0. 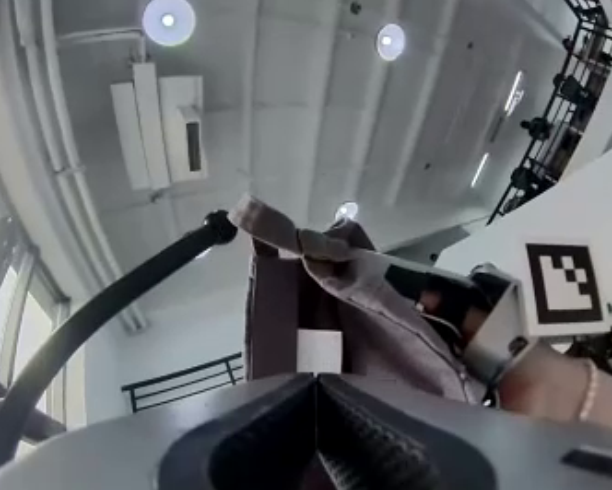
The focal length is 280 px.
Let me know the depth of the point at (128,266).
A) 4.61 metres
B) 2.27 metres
A
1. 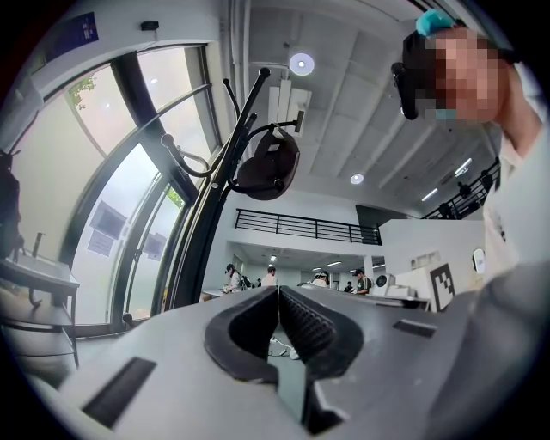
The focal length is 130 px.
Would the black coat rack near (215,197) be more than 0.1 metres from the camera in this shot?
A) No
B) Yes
B
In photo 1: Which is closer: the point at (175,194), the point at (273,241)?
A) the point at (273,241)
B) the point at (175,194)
B
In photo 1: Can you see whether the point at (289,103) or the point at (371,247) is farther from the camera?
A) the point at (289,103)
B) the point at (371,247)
B
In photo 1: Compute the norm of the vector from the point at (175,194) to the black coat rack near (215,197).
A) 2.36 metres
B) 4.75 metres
A
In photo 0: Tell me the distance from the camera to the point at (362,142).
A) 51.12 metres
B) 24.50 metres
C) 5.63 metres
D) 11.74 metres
C
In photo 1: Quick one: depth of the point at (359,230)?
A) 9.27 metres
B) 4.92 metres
B
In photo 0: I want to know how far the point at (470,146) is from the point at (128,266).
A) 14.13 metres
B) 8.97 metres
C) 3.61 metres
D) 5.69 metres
B
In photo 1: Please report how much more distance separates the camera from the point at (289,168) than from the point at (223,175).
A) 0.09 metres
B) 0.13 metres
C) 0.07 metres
A
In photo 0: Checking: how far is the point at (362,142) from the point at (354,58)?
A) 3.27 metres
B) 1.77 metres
B
